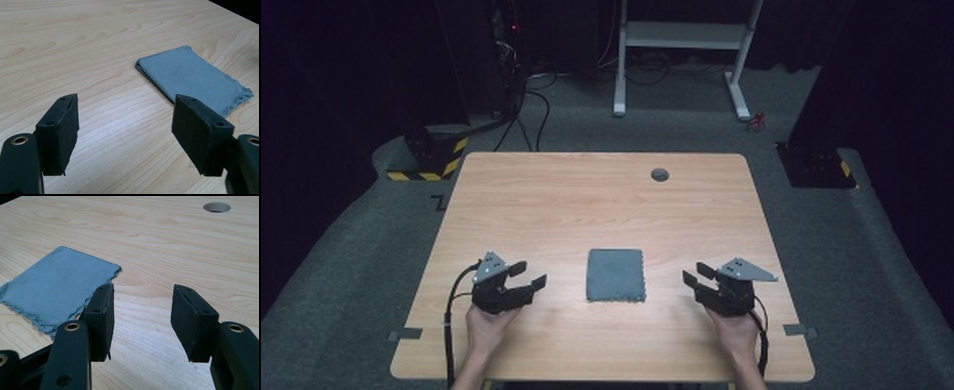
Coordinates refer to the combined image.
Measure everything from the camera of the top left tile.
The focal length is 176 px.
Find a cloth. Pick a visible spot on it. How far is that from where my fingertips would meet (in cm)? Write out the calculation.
Where the fingertips would meet: at (125, 107), depth ≈ 11.2 cm
Cloth: at (194, 79), depth ≈ 23.7 cm
Ahead = object depth - fingertip depth = 23.7 - 11.2 = 12.5 cm
Right of the fingertips ≈ 10.6 cm
Down from the fingertips ≈ -3.0 cm
Total distance = √(ahead² + right² + down²) = √(12.5² + 10.6² + (-3.0)²) = 16.7 cm
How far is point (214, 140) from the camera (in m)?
0.068
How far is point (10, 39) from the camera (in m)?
0.234
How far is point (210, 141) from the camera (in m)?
0.068
